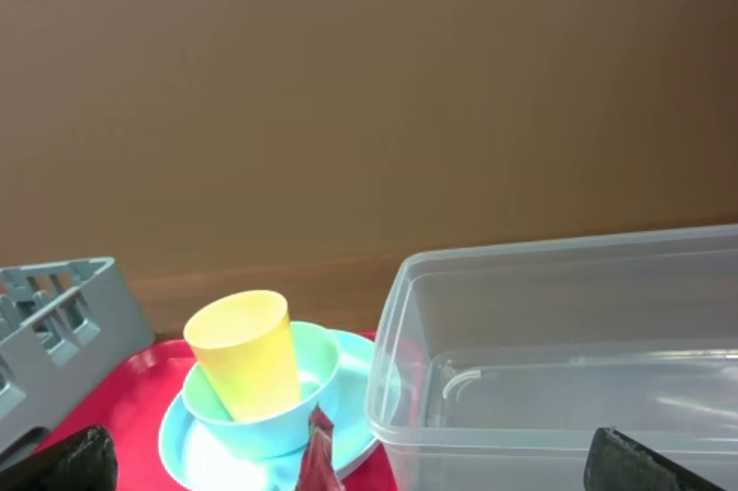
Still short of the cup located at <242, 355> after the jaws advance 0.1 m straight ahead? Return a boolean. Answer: true
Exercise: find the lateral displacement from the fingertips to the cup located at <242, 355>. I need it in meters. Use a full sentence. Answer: To be in line with the cup located at <242, 355>, the fingertips should slide 0.072 m to the left.
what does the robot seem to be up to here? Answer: it looks like it's handling or tidying up some plastic dishes on a tray.
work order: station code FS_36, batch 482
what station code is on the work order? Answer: the station code is FS_36.
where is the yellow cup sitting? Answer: the yellow cup is tilted inside the light blue bowl.
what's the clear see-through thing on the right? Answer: it's an empty clear plastic container.
